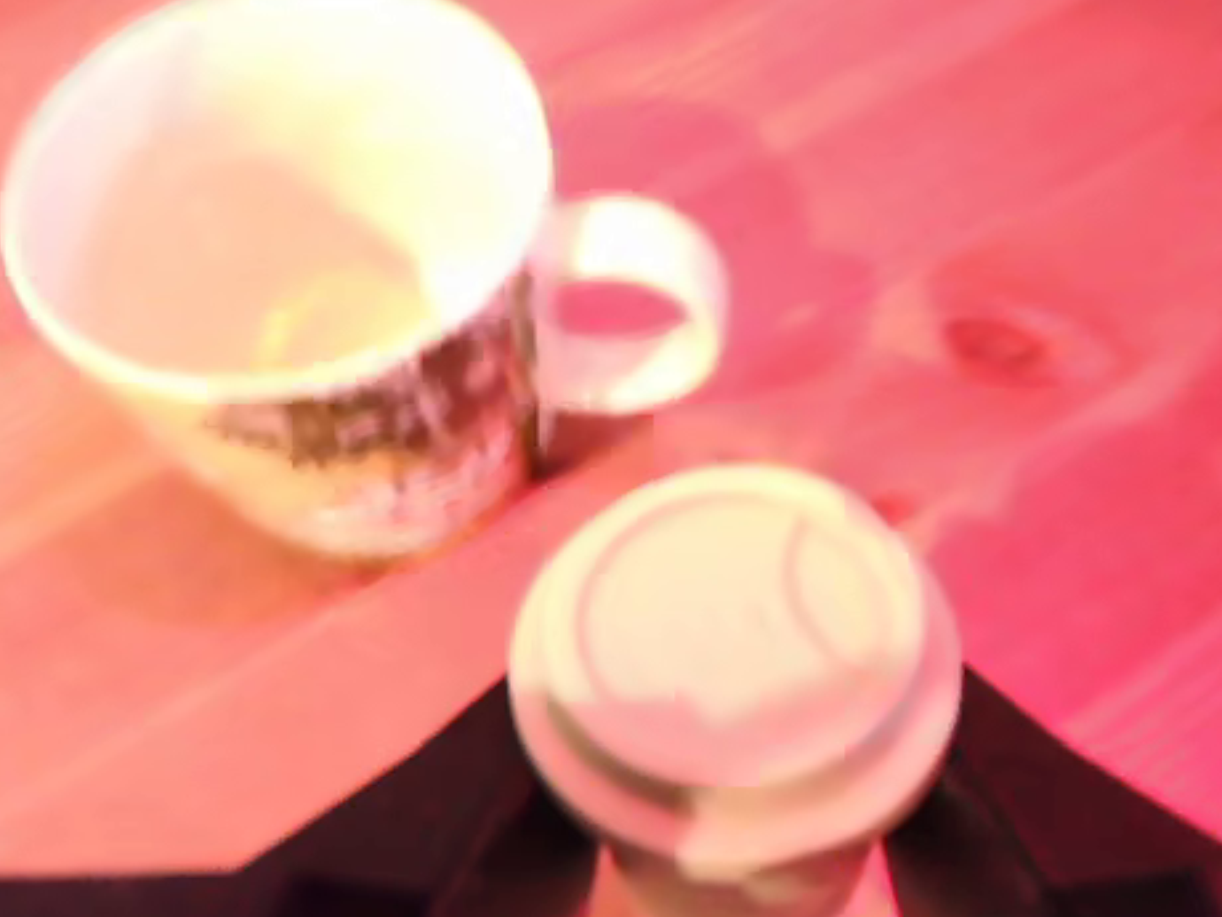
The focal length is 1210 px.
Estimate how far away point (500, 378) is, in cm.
19.5
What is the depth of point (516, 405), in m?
0.208
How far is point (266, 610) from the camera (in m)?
0.231
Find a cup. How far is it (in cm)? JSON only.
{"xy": [288, 229], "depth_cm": 24.3}
